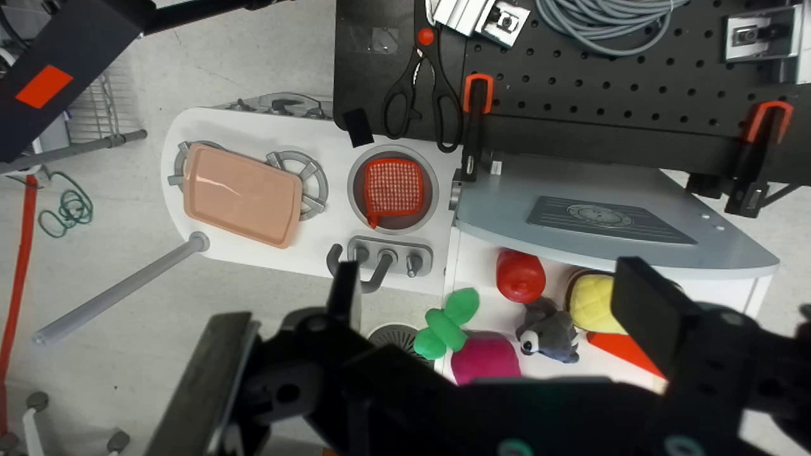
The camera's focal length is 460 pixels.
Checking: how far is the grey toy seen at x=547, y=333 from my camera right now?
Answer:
I'd estimate 14.8 in.
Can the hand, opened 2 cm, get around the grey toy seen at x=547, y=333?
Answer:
no
